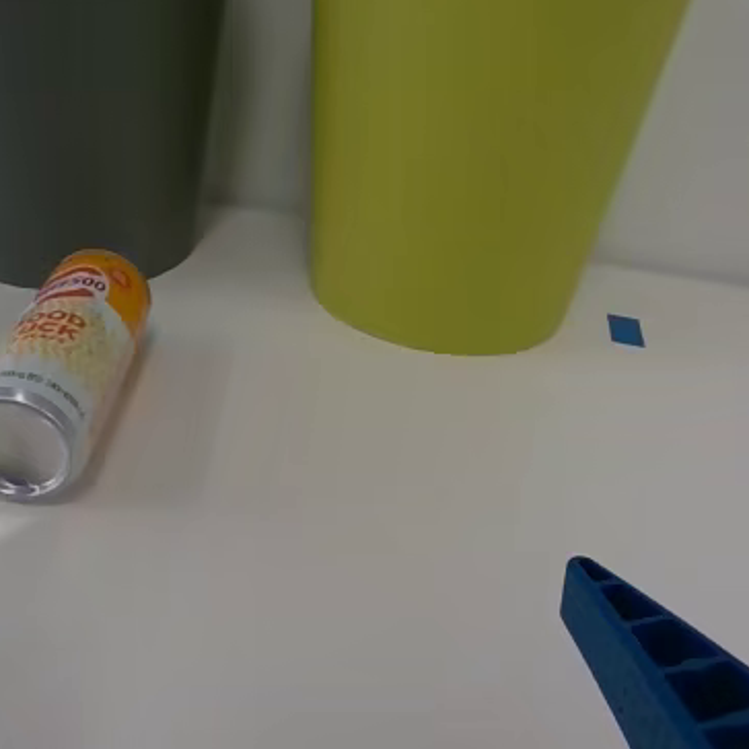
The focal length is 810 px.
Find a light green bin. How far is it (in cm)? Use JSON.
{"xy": [494, 87], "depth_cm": 35.8}
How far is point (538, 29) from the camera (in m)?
0.341
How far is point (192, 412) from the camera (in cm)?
37.7
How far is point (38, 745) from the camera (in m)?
0.229
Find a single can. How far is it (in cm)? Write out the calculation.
Location: (52, 371)
Endpoints: (7, 346), (114, 407)
Size in the image = sqrt((114 - 7)**2 + (407 - 346)**2) = 123 px
True size ~ 5.0 cm
Distance = focal length * true size / size in the image = 810 * 5.0 / 123 = 32.9 cm
